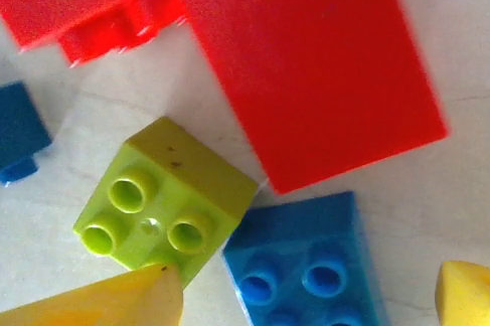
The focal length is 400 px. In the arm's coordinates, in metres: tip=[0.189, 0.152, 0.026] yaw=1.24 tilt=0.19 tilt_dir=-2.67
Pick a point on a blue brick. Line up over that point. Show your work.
Blue brick: at (16, 133)
Going straight down, the gripper lands at: (307, 283)
Gap right in the image ≈ -0.077 m
Gap up in the image ≈ 0.032 m
Image right, in the arm's axes = (cos(yaw), sin(yaw)) = (cos(1.24), sin(1.24)) = (0.325, 0.946)
Image up, in the arm's axes = (-sin(yaw), cos(yaw)) = (-0.946, 0.325)
Move = gap right × image right + gap up × image up = -0.077 × (0.325, 0.946) + 0.032 × (-0.946, 0.325) = (-0.055, -0.062) m
Goal = tip + move = (0.189, 0.152) + (-0.055, -0.062) = (0.134, 0.090) m
Length of the move = √((-0.055)² + (-0.062)²) = 0.083 m
Lined up before the move (within 0.02 m)? 0.083 ≥ 0.02, so no
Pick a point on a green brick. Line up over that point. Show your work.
Green brick: at (170, 200)
Going straight down, the gripper lands at: (307, 283)
Gap right in the image ≈ -0.031 m
Gap up in the image ≈ 0.021 m
Image right, in the arm's axes = (cos(yaw), sin(yaw)) = (cos(1.24), sin(1.24)) = (0.325, 0.946)
Image up, in the arm's axes = (-sin(yaw), cos(yaw)) = (-0.946, 0.325)
Move = gap right × image right + gap up × image up = -0.031 × (0.325, 0.946) + 0.021 × (-0.946, 0.325) = (-0.030, -0.023) m
Goal = tip + move = (0.189, 0.152) + (-0.030, -0.023) = (0.159, 0.129) m
Length of the move = √((-0.030)² + (-0.023)²) = 0.038 m
Lined up before the move (within 0.02 m)? 0.038 ≥ 0.02, so no
